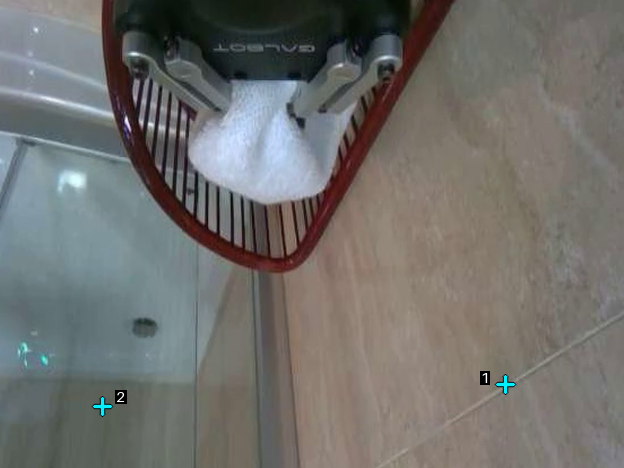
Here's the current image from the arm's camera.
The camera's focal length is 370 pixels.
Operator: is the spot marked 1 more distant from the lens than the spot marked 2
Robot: nope
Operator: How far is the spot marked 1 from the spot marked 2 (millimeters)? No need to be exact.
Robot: approx. 425 mm
